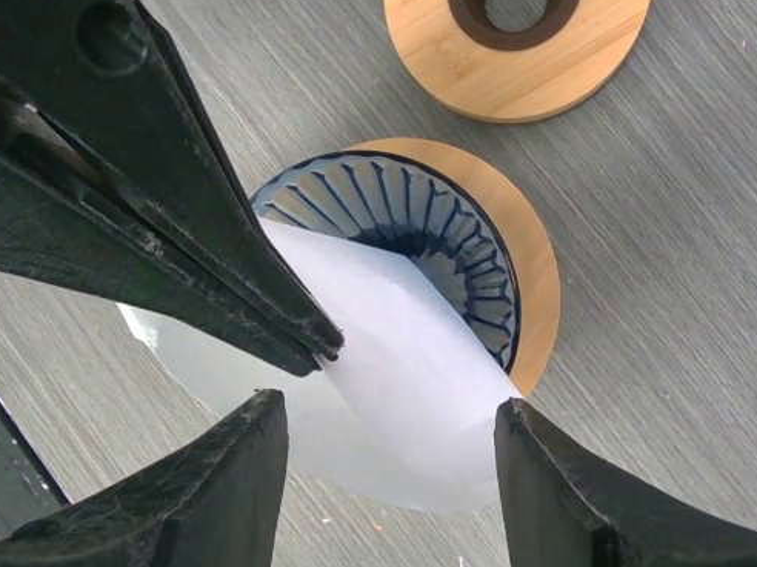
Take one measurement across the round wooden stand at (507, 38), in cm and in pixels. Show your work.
Real span ≈ 11.0 cm
Opposite edges: (391, 38), (636, 38)
Span in the image = 636 − 391 = 245 px
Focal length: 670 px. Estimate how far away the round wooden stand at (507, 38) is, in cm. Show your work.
Depth = focal length × real span / span in the image = 670 × 11.0 / 245 = 30.1 cm
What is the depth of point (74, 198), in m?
0.093
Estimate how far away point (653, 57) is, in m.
0.312
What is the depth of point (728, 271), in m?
0.315
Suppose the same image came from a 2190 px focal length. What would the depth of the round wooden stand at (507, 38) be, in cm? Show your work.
Depth = focal length × real span / span in the image = 2190 × 11.0 / 245 = 98.3 cm
